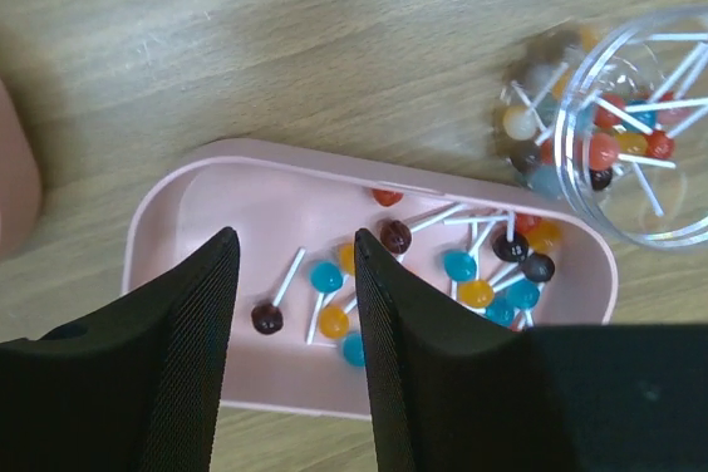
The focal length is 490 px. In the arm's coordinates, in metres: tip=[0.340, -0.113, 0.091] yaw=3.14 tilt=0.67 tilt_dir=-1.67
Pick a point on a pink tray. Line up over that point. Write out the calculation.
Pink tray: pixel (288, 198)
Spot straight below the gripper: (288, 186)
Gap right in the picture ≈ -0.001 m
Gap up in the picture ≈ -0.005 m
Picture right, in the arm's axes = (cos(yaw), sin(yaw)) = (cos(3.14), sin(3.14)) = (-1.000, 0.002)
Picture up, in the arm's axes = (-sin(yaw), cos(yaw)) = (-0.002, -1.000)
Move = gap right × picture right + gap up × picture up = -0.001 × (-1.000, 0.002) + (-0.005) × (-0.002, -1.000) = (0.001, 0.005) m
Target = tip + move = (0.340, -0.113) + (0.001, 0.005) = (0.341, -0.108) m
Length of the move = √(0.001² + 0.005²) = 0.005 m
Already lined up (within 0.02 m)? 0.005 < 0.02, so yes
